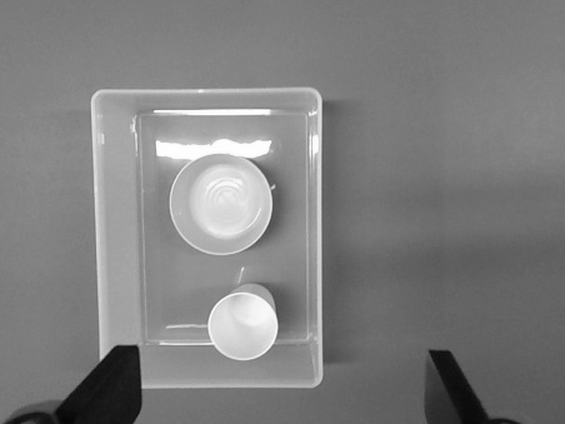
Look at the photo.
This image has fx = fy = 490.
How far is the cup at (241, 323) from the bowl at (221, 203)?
15.0 centimetres

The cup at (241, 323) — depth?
58.8 centimetres

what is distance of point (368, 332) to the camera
62.3 centimetres

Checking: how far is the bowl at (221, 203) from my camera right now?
62.0 centimetres

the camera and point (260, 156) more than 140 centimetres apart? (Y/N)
N

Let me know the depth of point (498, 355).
61.4 centimetres

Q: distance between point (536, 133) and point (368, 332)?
33.2 centimetres

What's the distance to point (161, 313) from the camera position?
63.8 centimetres

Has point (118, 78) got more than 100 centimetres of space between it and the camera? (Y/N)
N

